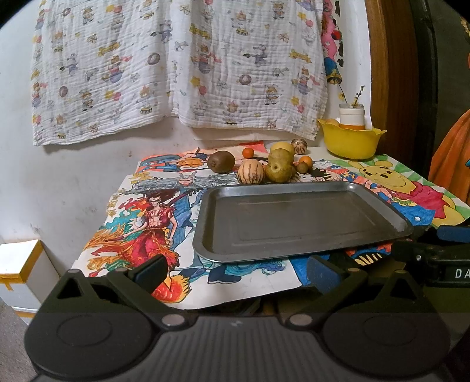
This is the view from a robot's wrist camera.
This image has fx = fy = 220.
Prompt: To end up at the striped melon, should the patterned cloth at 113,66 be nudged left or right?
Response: Right.

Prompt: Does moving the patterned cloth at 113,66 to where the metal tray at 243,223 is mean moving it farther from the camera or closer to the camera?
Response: Closer.

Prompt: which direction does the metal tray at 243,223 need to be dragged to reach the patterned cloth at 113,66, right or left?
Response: Left.

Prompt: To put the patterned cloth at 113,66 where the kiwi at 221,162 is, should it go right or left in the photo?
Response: Right.

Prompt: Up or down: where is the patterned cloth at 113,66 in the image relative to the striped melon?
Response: Up.

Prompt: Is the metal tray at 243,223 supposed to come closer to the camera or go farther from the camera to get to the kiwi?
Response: Farther.

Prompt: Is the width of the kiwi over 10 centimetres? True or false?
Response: False.

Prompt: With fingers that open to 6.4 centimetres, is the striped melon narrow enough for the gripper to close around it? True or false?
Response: True.

